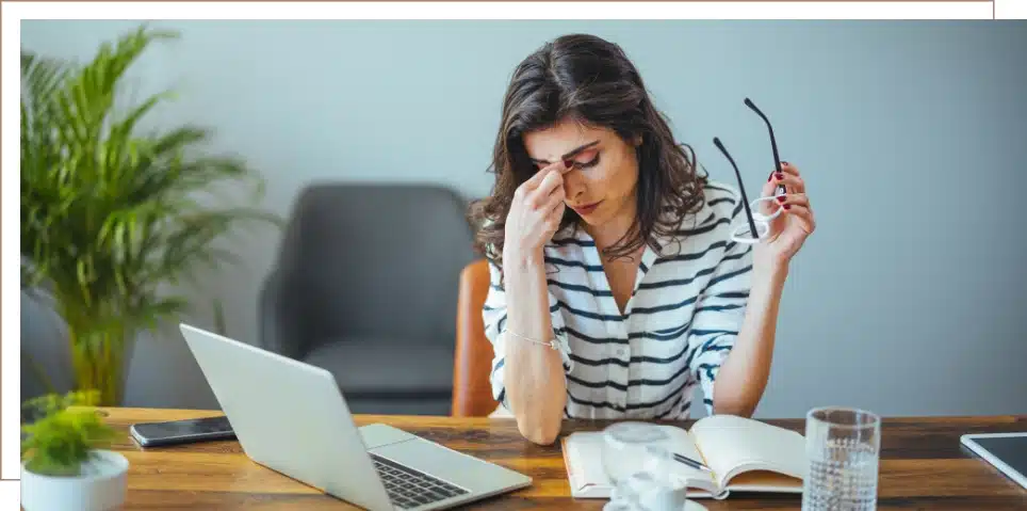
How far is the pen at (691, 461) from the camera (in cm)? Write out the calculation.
Edge pixels: (672, 455), (710, 470)
Physical size across the line of sight ≈ 4.7 cm
Size in the image = √((710 - 672)² + (470 - 455)²) = 41 px
Focal length ≈ 1100 px
Distance = focal length × physical size / size in the image = 1100 × 4.7 / 41 = 126.1 cm
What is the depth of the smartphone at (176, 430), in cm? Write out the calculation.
Edge pixels: (131, 436), (232, 428)
Physical size across the line of sight ≈ 13.1 cm
Size in the image = √((232 - 131)² + (436 - 428)²) = 101 px
Distance = focal length × physical size / size in the image = 1100 × 13.1 / 101 = 142.7 cm
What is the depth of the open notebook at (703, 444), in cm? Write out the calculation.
Edge pixels: (566, 472), (804, 448)
Physical size across the line of sight ≈ 27.5 cm
Size in the image = √((804 - 566)² + (472 - 448)²) = 239 px
Distance = focal length × physical size / size in the image = 1100 × 27.5 / 239 = 126.6 cm
